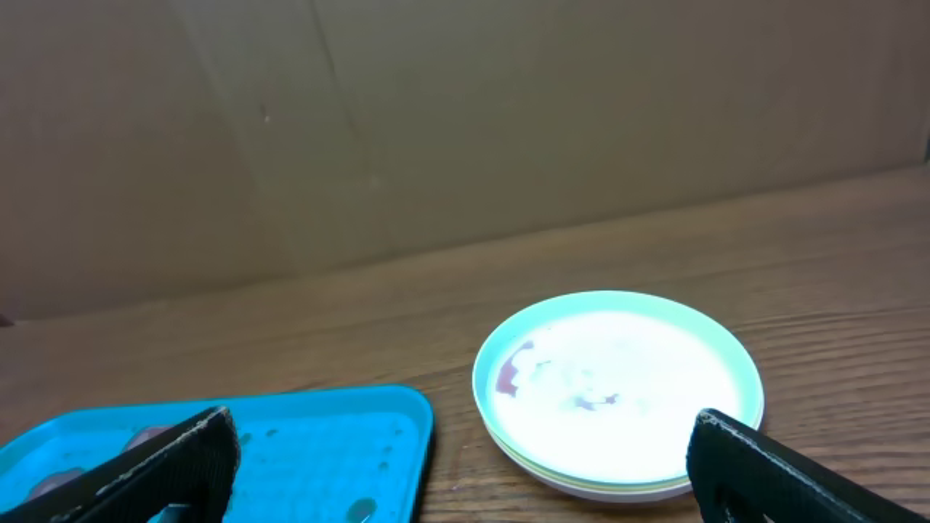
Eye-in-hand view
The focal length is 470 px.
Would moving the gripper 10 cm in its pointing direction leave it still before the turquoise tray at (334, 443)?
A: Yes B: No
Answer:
A
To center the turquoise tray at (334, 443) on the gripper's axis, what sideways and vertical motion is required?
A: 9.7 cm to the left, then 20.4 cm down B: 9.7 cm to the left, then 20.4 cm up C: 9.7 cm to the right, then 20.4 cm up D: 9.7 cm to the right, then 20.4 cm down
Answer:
A
